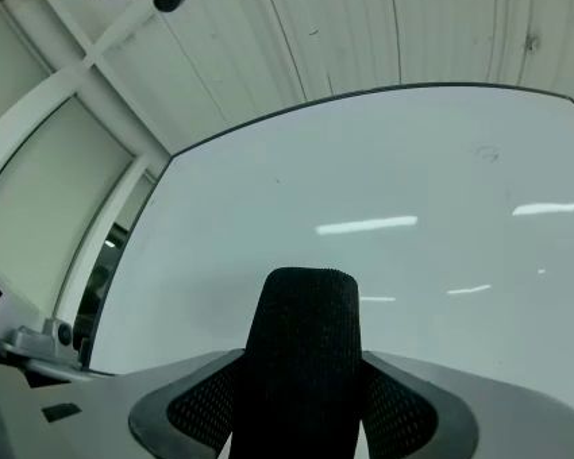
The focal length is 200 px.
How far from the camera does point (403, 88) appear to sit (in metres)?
0.384

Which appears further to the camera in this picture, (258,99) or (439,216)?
(258,99)

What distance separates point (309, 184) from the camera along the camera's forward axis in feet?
1.000

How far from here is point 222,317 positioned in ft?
0.763

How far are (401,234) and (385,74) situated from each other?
1.725 meters

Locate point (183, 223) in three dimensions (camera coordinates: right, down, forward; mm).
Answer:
(-201, -14, 375)

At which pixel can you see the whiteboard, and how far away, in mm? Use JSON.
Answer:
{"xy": [447, 216], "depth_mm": 196}

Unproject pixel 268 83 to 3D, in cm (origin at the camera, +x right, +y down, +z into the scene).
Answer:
(-16.1, -116.6, 146.0)

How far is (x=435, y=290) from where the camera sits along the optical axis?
161mm

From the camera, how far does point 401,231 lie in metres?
0.209

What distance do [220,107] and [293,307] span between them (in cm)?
199.0

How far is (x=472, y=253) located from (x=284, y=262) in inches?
8.32

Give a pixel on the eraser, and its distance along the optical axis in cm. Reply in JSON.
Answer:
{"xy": [301, 311], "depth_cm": 9.9}

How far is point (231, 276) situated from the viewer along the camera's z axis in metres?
0.263

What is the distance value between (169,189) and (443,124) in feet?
1.974

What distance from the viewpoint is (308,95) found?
1517 mm

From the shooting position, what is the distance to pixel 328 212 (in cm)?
26.2

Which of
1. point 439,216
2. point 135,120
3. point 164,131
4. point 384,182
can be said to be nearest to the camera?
point 439,216
